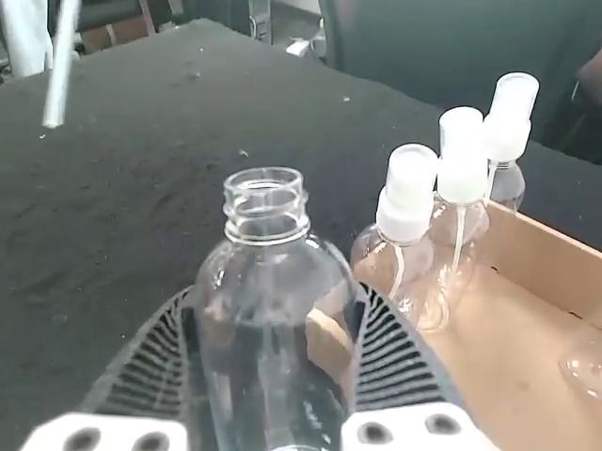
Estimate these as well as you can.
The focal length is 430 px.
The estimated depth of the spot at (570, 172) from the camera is 14.3 in.
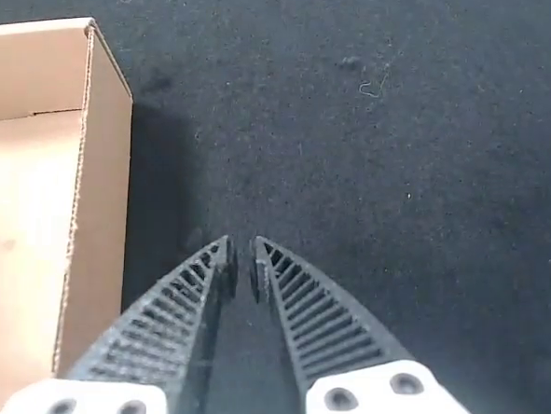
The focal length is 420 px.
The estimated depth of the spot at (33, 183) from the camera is 7.6 in.
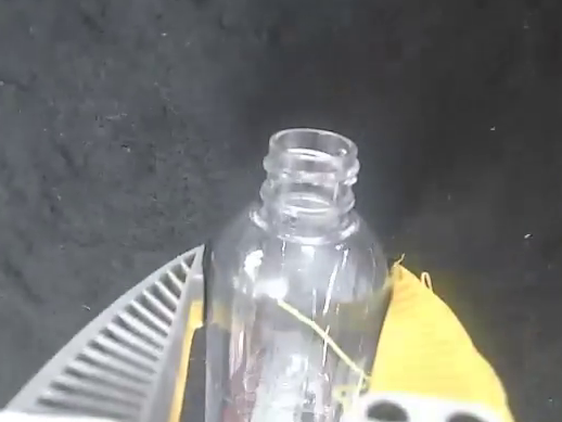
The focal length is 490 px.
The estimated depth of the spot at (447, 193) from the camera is 6.1 in.
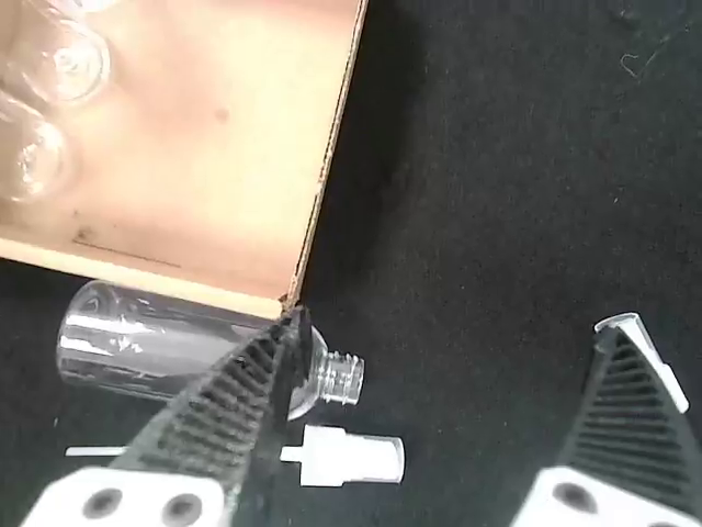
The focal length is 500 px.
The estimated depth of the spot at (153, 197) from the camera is 8.2 in.
